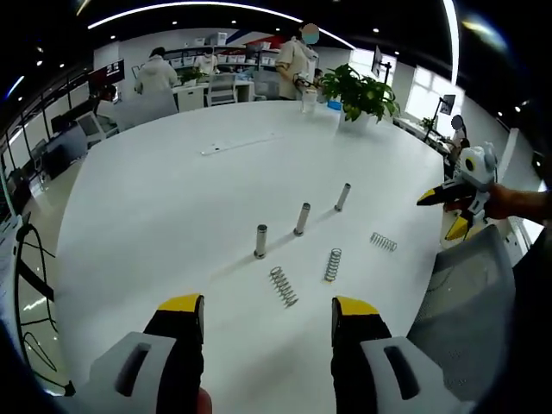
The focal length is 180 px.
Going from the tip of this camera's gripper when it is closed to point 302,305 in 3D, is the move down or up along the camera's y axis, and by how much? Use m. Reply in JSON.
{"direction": "down", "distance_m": 0.055}

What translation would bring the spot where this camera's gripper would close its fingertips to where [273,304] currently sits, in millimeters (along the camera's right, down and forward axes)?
(0, 51, 88)

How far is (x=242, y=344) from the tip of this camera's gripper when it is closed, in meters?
0.105

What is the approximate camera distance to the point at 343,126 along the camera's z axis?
74.7cm

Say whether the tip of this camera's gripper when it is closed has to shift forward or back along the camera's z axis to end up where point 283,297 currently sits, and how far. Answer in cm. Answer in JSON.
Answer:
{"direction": "forward", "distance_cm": 9.5}

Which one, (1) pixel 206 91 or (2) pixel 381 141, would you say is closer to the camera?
(2) pixel 381 141

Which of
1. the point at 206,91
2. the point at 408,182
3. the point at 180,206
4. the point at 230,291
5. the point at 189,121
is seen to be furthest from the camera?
the point at 206,91

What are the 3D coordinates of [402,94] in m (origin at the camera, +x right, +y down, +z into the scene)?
(3.762, -3.457, 3.310)

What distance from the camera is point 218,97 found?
2417 millimetres

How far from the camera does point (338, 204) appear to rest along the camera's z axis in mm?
329

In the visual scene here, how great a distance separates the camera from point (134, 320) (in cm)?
15.4

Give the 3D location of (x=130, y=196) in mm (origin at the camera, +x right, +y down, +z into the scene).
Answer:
(-310, -41, 313)

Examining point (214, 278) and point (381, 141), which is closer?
point (214, 278)

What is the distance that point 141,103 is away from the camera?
751 mm

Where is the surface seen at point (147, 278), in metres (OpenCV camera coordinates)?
(-0.174, 0.089, 0.201)

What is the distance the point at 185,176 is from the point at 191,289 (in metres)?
0.264

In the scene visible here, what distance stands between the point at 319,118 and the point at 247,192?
77.0cm

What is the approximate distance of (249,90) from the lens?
2.491 metres

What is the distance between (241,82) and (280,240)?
329.4 cm

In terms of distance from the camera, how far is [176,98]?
6.890 ft

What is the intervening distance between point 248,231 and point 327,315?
0.168 meters

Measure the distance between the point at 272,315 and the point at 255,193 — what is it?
0.225m

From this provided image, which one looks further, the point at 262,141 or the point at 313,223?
the point at 262,141

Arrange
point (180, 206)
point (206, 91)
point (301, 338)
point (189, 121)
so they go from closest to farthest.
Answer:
1. point (301, 338)
2. point (180, 206)
3. point (189, 121)
4. point (206, 91)

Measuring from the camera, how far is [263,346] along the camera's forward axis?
0.540ft

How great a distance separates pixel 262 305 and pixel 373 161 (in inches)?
22.72

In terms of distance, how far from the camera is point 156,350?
45 millimetres
